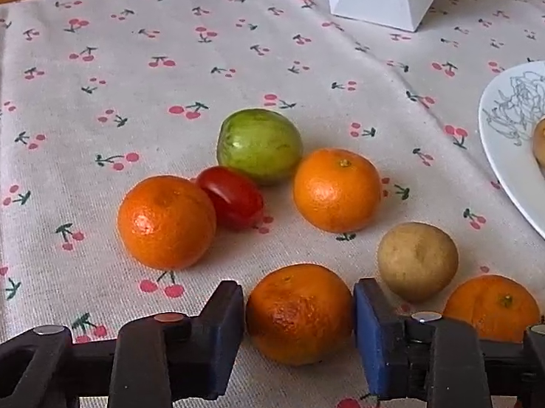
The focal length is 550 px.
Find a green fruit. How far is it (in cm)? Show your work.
Pixel: (259, 145)
Edge pixels: (221, 126), (298, 163)
Apparent span = sqrt((298 - 221)^2 + (163 - 126)^2) = 85 px
Actual span: about 3.2 cm
Distance from the camera = focal length * actual span / apparent span = 550 * 3.2 / 85 = 20.7 cm
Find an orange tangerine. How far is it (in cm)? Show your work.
Pixel: (300, 313)
Edge pixels: (299, 264), (299, 366)
Apparent span = 366 - 264 = 102 px
Actual span: about 2.9 cm
Distance from the camera = focal length * actual span / apparent span = 550 * 2.9 / 102 = 15.6 cm
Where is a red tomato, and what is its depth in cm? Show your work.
Pixel: (232, 197)
Edge pixels: (216, 166), (250, 227)
Apparent span = sqrt((250 - 216)^2 + (227 - 166)^2) = 70 px
Actual span: about 2.5 cm
Distance from the camera = focal length * actual span / apparent span = 550 * 2.5 / 70 = 19.6 cm
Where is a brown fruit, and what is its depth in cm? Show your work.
Pixel: (418, 261)
Edge pixels: (387, 231), (444, 288)
Apparent span = sqrt((444 - 387)^2 + (288 - 231)^2) = 81 px
Actual span: about 2.7 cm
Distance from the camera = focal length * actual span / apparent span = 550 * 2.7 / 81 = 18.3 cm
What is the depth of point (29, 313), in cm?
15.5
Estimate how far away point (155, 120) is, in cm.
24.3
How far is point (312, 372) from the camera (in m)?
0.157
